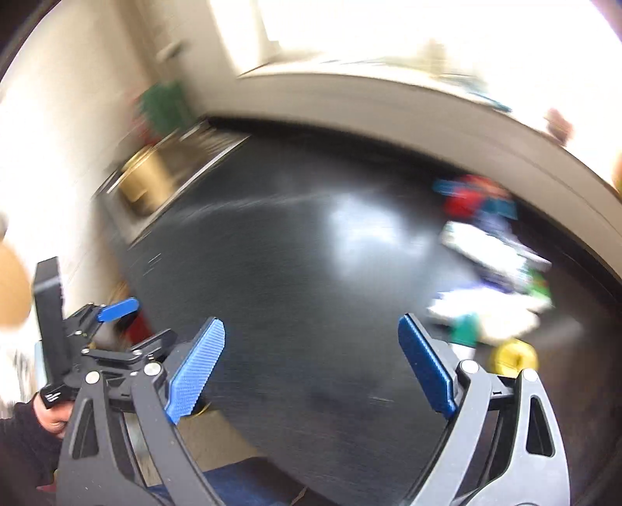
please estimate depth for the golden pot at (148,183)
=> around 62.7 centimeters
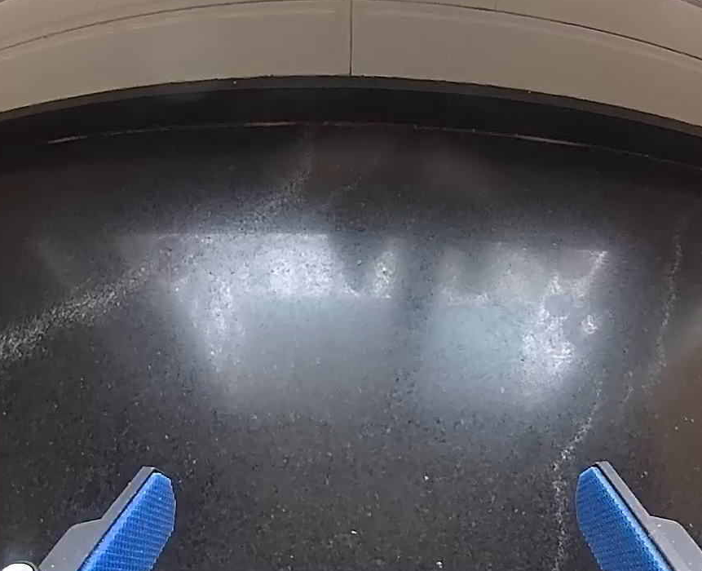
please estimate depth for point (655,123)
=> around 38.1 centimeters
